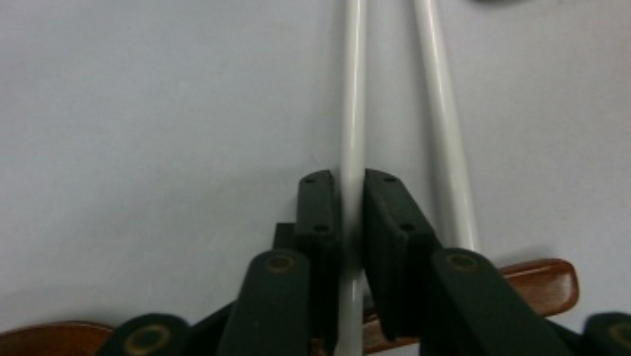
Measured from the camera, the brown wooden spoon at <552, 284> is 0.112 metres away.
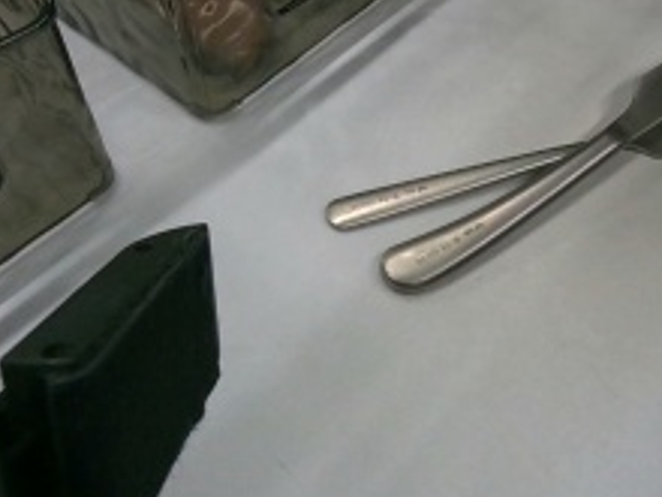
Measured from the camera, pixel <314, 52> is 0.280 metres away.
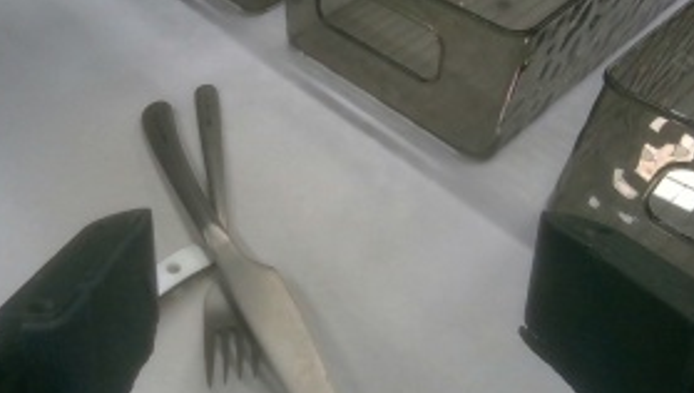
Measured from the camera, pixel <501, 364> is 0.216 metres away.
